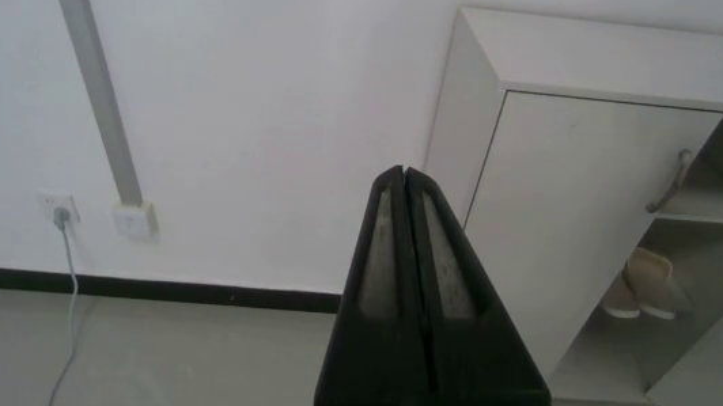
Q1. Could you estimate how much farther pixel [292, 251] is from the camera than the handle seen at [674, 186], in m? Roughly is fine.
A1. 0.49 metres

Q2. Between pixel [86, 171] and pixel [102, 308], which is nearer the lens?
A2. pixel [86, 171]

Q3. Give me the range from the camera to pixel [109, 273]. Answer in m. Roughly is fine.
A3. 1.08 metres

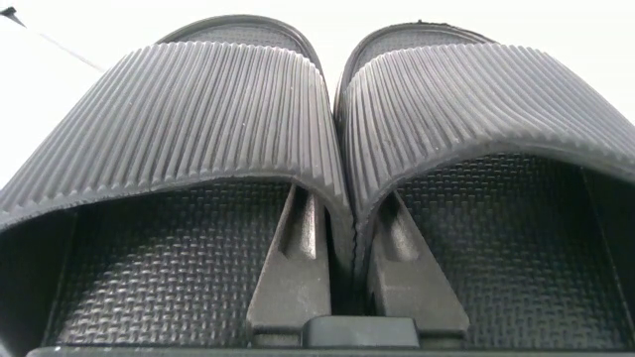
Q4. Give me the range from the camera to pixel [343, 38]. Answer in m. Roughly is fine.
A4. 0.34 metres

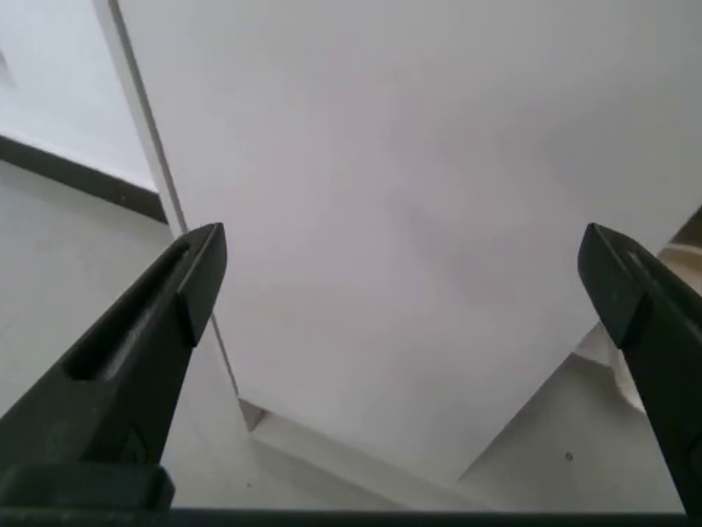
Q5. Give me the range from the camera to pixel [212, 212]. Answer in m. Roughly is fine.
A5. 0.33 metres

